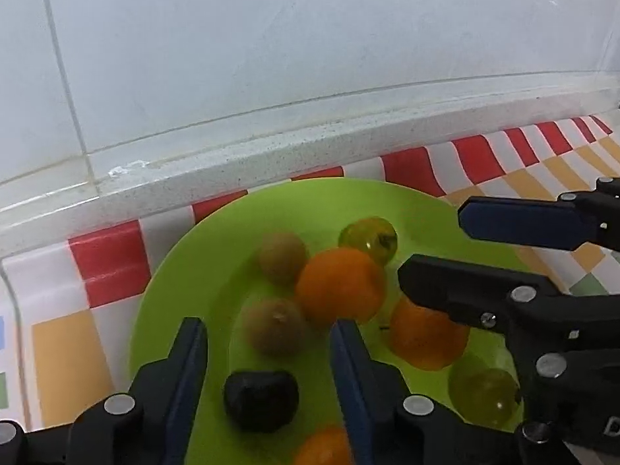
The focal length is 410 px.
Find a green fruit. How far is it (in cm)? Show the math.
Location: (373, 235)
Edges: (347, 225), (396, 248)
Size in the image = √((396 − 347)² + (248 − 225)²) = 54 px
Physical size ≈ 2.9 cm
Depth = focal length × physical size / size in the image = 410 × 2.9 / 54 = 22.0 cm
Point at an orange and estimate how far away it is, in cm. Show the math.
Location: (340, 283)
Edges: (295, 291), (385, 280)
Size in the image = √((385 − 295)² + (291 − 280)²) = 91 px
Physical size ≈ 4.2 cm
Depth = focal length × physical size / size in the image = 410 × 4.2 / 91 = 18.9 cm
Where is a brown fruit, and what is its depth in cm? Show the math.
Location: (274, 325)
Edges: (244, 335), (304, 320)
Size in the image = √((304 − 244)² + (335 − 320)²) = 62 px
Physical size ≈ 2.8 cm
Depth = focal length × physical size / size in the image = 410 × 2.8 / 62 = 18.5 cm
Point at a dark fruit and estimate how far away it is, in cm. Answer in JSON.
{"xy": [260, 402], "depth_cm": 14.6}
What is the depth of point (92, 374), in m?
0.18
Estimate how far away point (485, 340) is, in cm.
18.5
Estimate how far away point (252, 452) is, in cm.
14.8
